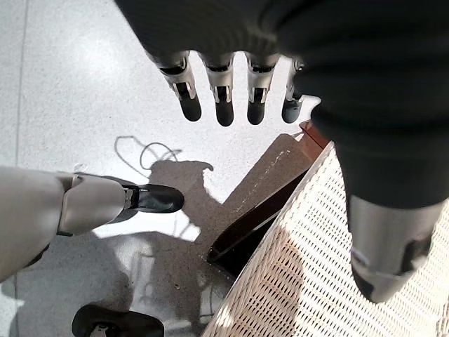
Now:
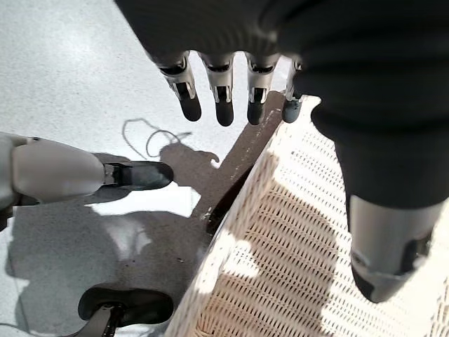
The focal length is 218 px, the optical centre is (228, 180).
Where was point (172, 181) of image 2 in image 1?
[182, 207]
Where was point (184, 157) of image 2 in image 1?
[195, 186]
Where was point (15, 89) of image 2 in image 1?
[51, 107]
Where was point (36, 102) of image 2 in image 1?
[69, 121]
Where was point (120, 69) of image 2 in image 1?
[149, 101]
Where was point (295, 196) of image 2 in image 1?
[302, 247]
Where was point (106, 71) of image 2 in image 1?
[137, 102]
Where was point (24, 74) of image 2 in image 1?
[62, 95]
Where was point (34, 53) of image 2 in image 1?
[74, 78]
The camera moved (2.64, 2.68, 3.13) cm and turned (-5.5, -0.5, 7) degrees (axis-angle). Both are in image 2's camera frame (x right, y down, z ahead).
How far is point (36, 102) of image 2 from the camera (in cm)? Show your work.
In image 1: (69, 121)
Lens distortion: small
With the camera's turn undone = (69, 121) rotated by (5.5, 0.5, -7) degrees = (60, 119)
Parallax in x = 60 − 36 = 24 px
Pixels from centre = 60 − 228 = -168 px
Depth = (focal length × move right − pixels from centre × move ahead) ÷ parallax = (218 × 2.64 − (-168) × 3.13) ÷ 24 = (575.52 − (-525.84)) ÷ 24 = 1101.36 ÷ 24 = 45.9 cm
